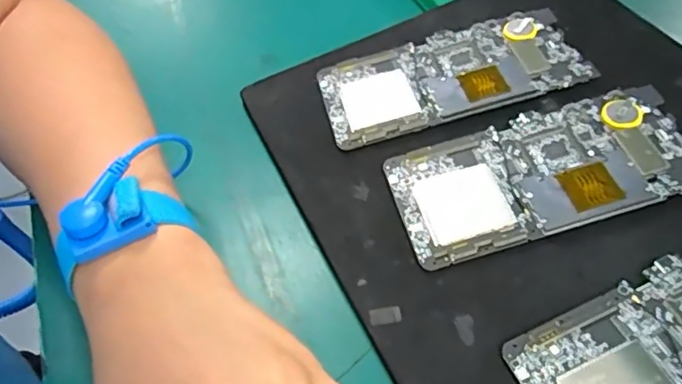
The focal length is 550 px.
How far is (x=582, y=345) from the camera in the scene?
234 millimetres

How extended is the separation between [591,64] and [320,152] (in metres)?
0.168

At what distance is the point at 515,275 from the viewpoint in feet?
0.864

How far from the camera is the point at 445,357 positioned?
24.5 centimetres

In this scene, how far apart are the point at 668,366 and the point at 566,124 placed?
13.5 centimetres

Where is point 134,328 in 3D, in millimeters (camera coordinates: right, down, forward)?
(-77, 51, 206)

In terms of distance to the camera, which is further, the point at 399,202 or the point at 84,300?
the point at 399,202

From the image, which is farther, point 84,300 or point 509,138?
point 509,138

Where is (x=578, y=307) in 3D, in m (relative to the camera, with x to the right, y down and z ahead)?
(0.105, 0.051, 0.243)

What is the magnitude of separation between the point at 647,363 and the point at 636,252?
0.176 feet

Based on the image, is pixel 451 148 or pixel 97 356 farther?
pixel 451 148

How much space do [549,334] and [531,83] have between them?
15.3 cm

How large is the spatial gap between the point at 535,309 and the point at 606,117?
0.119m

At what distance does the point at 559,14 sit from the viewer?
0.353m

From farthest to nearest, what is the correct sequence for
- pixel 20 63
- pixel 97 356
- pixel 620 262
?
pixel 20 63 → pixel 620 262 → pixel 97 356

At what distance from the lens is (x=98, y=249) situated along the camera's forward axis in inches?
8.53

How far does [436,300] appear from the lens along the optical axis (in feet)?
0.857

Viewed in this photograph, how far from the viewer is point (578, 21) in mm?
349

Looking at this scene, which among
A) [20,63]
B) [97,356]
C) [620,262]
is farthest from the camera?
[20,63]

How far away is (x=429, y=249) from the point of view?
273 mm

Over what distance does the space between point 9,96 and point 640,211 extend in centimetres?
31.7

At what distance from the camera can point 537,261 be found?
0.867ft

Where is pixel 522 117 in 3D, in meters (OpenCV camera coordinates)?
(0.102, -0.042, 0.311)
